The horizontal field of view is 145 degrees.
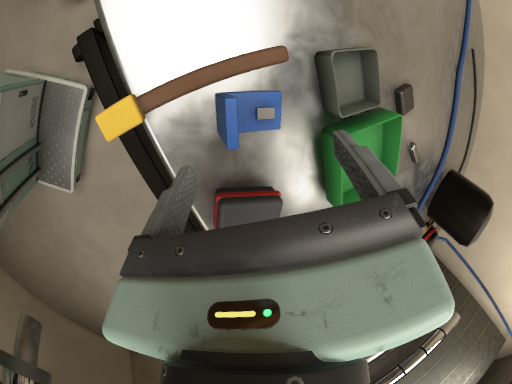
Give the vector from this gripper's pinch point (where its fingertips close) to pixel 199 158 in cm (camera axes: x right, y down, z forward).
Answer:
(-7.5, -1.7, 9.5)

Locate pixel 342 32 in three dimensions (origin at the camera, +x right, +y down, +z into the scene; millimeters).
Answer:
(123, -227, 205)

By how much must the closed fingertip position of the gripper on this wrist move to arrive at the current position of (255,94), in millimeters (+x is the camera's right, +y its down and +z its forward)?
(-5, -87, 63)

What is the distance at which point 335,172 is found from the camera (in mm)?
288

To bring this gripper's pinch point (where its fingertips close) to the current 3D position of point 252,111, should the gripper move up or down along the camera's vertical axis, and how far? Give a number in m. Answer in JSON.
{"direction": "up", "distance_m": 0.069}

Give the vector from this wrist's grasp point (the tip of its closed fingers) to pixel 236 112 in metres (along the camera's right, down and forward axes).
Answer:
(-0.021, -0.045, 0.018)

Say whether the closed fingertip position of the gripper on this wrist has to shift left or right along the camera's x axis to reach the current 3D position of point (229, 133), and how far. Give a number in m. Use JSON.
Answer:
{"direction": "left", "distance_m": 0.028}

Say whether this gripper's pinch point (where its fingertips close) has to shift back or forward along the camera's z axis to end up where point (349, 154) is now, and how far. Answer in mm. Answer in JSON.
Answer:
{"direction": "back", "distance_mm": 42}

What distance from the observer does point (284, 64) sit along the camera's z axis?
0.214 metres

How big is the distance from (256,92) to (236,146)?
79 millimetres

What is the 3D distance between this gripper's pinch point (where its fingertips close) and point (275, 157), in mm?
136

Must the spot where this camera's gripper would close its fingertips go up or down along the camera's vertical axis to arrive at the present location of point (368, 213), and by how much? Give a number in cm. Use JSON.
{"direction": "down", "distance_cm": 3.2}

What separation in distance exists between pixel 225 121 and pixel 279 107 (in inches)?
3.61

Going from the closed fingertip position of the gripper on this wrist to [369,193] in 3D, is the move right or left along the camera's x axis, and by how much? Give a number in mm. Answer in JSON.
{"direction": "right", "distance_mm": 52}

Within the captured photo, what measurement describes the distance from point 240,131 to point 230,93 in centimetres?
4.8

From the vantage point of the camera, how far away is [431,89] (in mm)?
314

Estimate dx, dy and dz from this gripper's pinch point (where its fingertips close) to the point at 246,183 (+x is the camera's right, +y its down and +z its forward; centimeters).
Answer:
(-1.8, 1.3, 13.9)

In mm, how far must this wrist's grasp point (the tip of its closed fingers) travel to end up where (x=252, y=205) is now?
114

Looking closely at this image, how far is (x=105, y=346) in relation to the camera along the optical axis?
5.916 ft

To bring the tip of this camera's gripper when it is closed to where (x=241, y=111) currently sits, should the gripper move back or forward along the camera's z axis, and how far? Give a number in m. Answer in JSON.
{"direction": "forward", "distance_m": 0.070}
